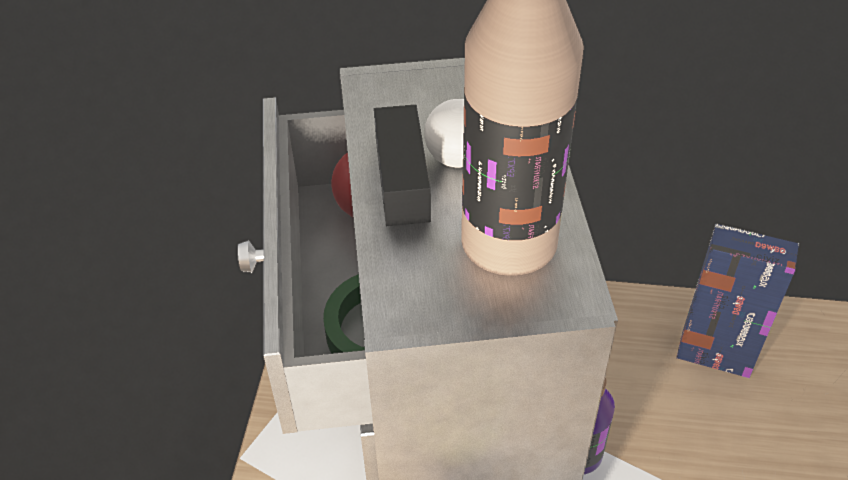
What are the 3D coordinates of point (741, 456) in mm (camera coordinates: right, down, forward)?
(352, 240, 1052)

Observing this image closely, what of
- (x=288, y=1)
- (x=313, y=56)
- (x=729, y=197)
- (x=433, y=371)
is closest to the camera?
(x=433, y=371)

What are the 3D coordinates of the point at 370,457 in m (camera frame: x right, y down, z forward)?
(-0.046, 0.188, 0.821)

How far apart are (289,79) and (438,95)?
181.9 cm

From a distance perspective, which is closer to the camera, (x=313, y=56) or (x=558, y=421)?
(x=558, y=421)

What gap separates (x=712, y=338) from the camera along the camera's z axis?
1.093m

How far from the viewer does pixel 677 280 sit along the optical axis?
2116 mm

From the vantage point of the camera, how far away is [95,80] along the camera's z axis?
8.631ft

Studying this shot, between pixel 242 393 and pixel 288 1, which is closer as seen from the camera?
pixel 242 393

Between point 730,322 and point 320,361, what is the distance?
547 millimetres

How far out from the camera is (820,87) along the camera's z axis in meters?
2.559

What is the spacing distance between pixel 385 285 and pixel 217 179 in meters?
1.719

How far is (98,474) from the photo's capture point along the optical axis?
1818mm

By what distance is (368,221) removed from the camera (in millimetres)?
764

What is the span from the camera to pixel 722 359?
1113 millimetres

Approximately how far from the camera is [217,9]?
2851 mm

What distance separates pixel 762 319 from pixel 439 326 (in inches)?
19.79
